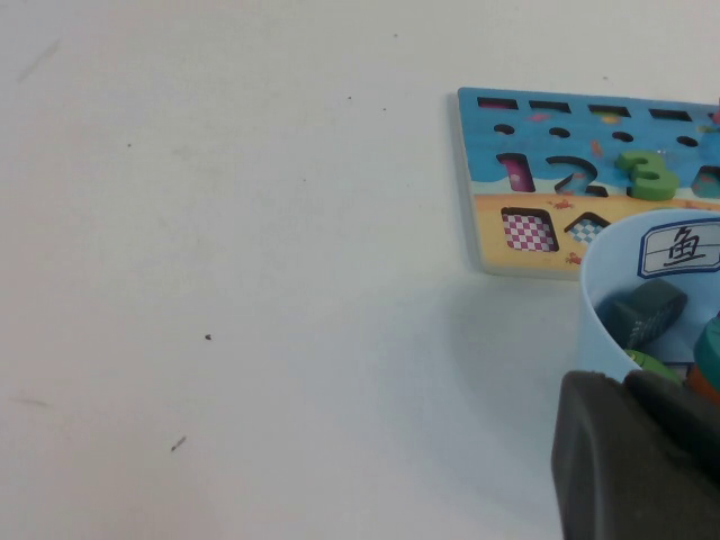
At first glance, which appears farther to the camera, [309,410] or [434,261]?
[434,261]

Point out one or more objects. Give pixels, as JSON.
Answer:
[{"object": "light-blue bowl", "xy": [596, 305]}]

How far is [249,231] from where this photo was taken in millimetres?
373

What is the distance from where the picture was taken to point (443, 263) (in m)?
0.36

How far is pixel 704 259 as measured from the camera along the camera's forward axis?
0.31 meters

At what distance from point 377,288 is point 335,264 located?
0.091ft

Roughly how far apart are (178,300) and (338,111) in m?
0.20

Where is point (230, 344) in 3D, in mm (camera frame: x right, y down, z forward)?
(-60, 31, 312)

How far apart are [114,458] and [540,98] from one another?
37.3cm

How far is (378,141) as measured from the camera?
1.477 ft

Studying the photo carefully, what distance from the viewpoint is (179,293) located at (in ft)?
1.10

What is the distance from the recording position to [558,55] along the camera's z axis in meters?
0.55

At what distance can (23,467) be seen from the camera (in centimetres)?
26.1

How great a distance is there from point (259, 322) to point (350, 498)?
102 millimetres

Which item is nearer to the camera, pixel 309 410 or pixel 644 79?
pixel 309 410

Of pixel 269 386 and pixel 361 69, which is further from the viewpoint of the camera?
pixel 361 69

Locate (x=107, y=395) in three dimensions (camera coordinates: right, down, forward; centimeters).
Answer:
(-10.6, 4.9, 28.7)

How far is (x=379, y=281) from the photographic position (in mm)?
349
